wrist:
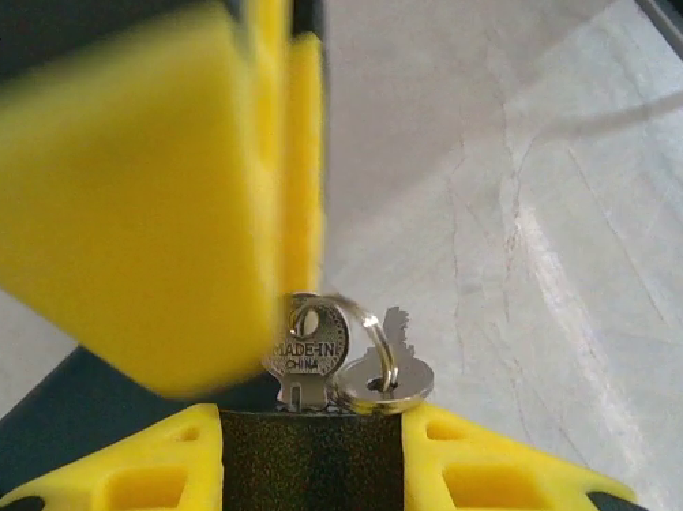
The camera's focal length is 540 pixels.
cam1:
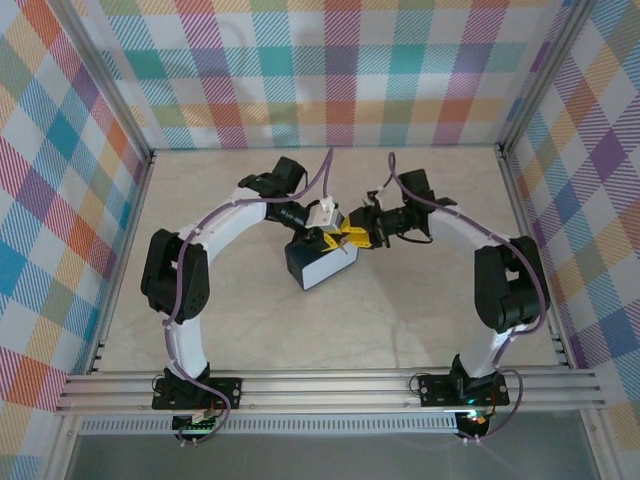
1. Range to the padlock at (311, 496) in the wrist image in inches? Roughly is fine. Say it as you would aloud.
three inches
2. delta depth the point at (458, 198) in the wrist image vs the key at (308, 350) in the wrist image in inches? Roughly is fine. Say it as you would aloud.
eight inches
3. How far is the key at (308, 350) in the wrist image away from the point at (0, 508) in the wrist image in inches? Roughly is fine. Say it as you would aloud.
two inches
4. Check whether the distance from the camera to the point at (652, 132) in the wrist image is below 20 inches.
yes
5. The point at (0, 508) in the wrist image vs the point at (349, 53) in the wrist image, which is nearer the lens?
the point at (0, 508) in the wrist image
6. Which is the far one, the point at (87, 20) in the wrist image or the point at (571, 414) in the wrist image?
the point at (571, 414) in the wrist image
